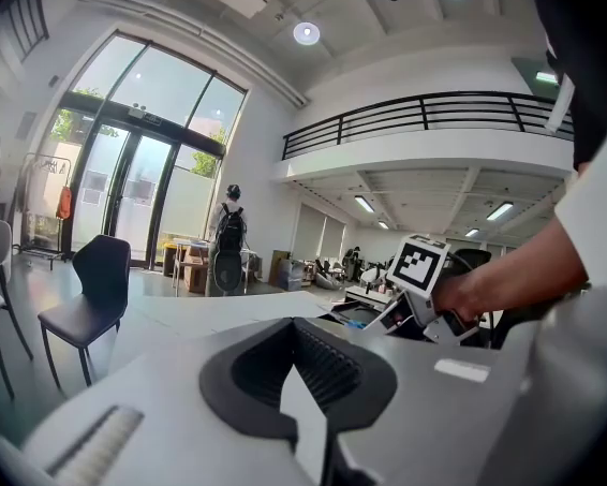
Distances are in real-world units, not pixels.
Straight-line distance, the point at (181, 231) to the point at (416, 153): 4.10 m.
The z-distance from the camera to the point at (148, 210) is 2.15 m.
From the look of it, the point at (200, 113) is 2.43 m from the camera.
Measured from the camera, the closer of the point at (218, 199) and the point at (369, 294) is the point at (369, 294).
